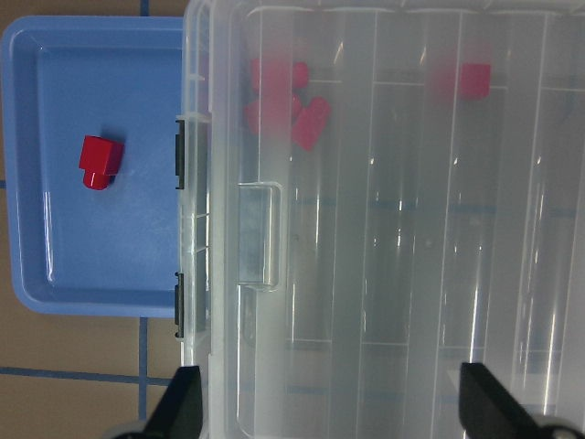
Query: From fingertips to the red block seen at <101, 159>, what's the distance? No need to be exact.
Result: 40 cm
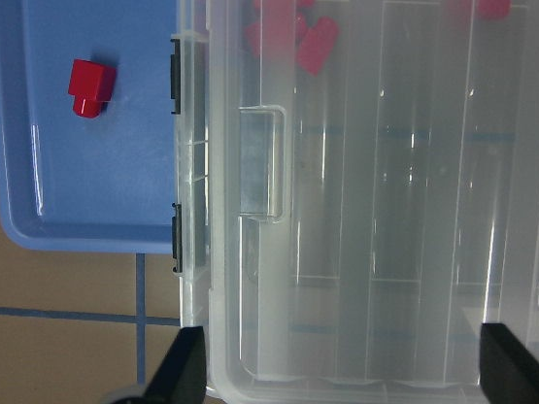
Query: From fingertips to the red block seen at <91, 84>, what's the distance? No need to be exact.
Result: 41 cm
